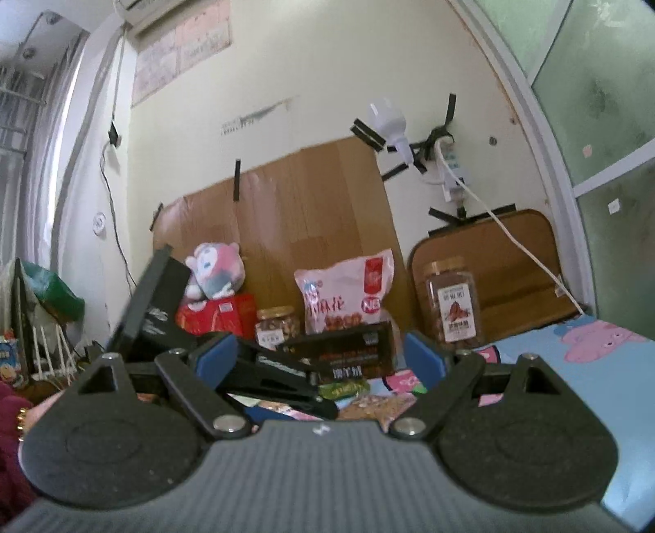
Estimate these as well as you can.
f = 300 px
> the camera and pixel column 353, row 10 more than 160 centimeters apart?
nope
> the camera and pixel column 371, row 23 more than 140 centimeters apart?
nope
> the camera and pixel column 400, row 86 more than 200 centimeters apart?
nope
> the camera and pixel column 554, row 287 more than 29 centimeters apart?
yep
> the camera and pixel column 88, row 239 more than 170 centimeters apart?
nope
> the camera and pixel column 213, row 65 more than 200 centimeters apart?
nope
